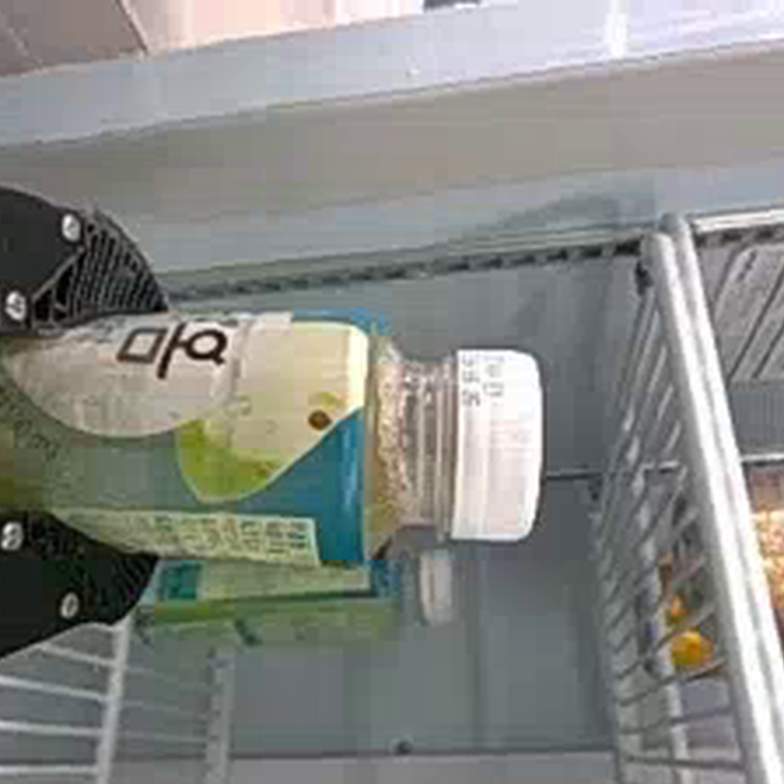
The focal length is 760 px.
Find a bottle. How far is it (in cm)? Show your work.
Position in the image: (215, 435)
Edge pixels: (155, 316), (155, 551)
Span in pixels = 551 - 316 = 235 px
Physical span: about 4.7 cm
Distance = focal length * physical span / span in pixels = 760 * 4.7 / 235 = 15.2 cm
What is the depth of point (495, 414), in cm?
14.6
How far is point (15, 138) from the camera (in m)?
0.27
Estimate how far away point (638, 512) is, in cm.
39.3
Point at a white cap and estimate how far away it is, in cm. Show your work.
Position in the image: (498, 463)
Edge pixels: (495, 541), (500, 352)
Span in pixels = sqrt((500 - 495)^2 + (541 - 352)^2) = 189 px
Physical span: about 3.8 cm
Distance = focal length * physical span / span in pixels = 760 * 3.8 / 189 = 15.3 cm
